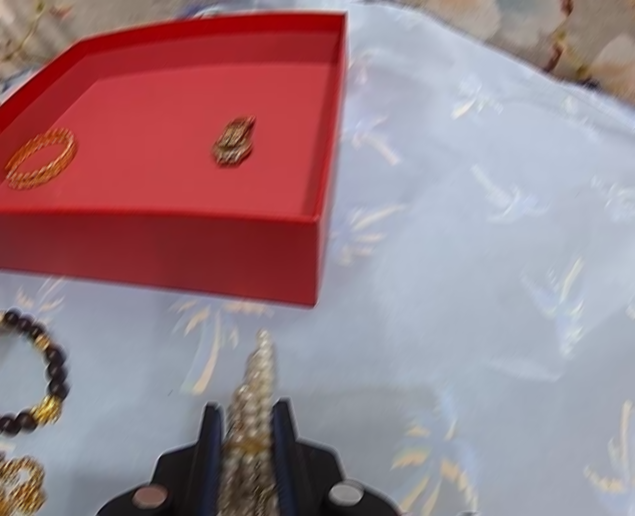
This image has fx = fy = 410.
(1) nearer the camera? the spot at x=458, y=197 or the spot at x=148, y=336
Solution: spot at x=148, y=336
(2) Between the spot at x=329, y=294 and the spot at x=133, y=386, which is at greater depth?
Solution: spot at x=329, y=294
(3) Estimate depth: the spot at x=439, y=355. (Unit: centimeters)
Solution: 15.0
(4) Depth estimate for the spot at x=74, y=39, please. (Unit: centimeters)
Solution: 41.1
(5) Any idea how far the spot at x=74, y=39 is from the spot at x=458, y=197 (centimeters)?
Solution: 49.8
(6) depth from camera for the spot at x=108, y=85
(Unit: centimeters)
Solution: 32.0
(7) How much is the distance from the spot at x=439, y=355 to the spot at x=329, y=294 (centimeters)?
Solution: 5.2
